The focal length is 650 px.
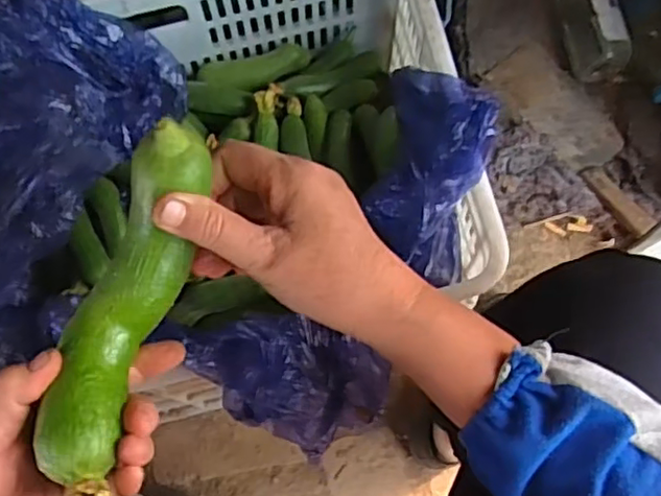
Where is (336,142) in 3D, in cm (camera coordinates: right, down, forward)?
(0.6, -11.4, 77.4)

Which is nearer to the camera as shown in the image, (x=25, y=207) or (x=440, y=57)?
(x=25, y=207)

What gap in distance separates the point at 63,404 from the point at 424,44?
541 mm

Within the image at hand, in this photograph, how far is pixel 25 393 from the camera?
1.029 feet

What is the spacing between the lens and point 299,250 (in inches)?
12.79

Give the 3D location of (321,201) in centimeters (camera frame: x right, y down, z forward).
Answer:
(-0.5, -2.1, 33.0)

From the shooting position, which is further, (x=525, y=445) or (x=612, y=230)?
(x=612, y=230)

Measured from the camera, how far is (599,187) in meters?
0.94

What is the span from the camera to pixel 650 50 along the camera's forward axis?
941mm

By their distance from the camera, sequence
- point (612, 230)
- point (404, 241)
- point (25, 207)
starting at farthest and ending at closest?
point (612, 230) → point (404, 241) → point (25, 207)

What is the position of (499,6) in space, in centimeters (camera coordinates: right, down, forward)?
(24.4, -33.9, 102.7)

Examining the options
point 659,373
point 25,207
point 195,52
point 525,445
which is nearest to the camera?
point 525,445

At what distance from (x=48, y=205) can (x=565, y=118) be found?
0.69 meters

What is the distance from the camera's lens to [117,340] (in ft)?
1.12

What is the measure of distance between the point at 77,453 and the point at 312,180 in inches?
6.93

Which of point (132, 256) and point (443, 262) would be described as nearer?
point (132, 256)

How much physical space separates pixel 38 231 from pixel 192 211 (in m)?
0.34

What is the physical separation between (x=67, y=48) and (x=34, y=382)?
1.661 feet

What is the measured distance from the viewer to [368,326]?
1.058 feet

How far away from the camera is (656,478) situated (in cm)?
29.1

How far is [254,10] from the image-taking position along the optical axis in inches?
31.49

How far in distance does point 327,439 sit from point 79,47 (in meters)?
0.49

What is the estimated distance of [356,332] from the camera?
1.069 feet
